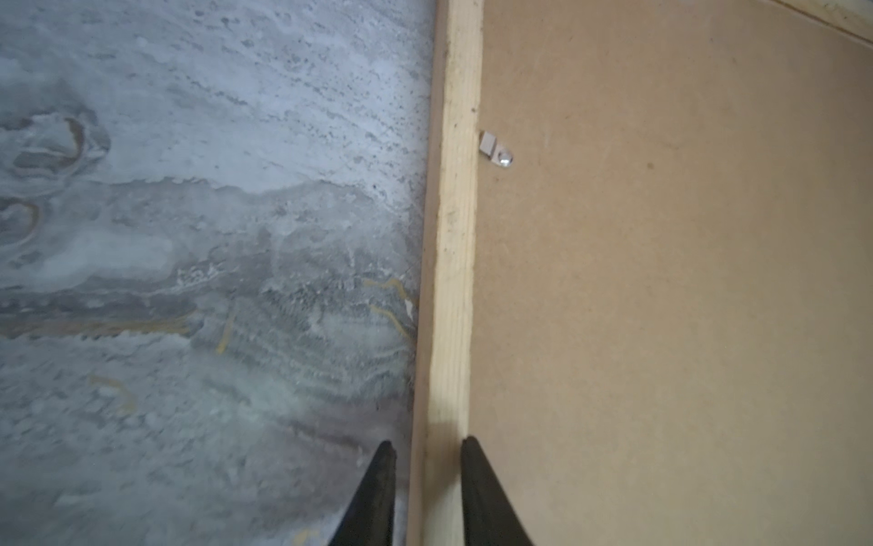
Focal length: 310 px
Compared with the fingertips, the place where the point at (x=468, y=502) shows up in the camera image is lower.
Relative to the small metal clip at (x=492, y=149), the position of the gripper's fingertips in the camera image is lower.
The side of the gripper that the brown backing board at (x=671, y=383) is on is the right.
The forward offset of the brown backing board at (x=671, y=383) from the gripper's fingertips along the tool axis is 4.1 centimetres.
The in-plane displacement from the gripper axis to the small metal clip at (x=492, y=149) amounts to 2.8 centimetres right and 7.7 centimetres up.
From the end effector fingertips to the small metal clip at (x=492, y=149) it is 10.8 centimetres.
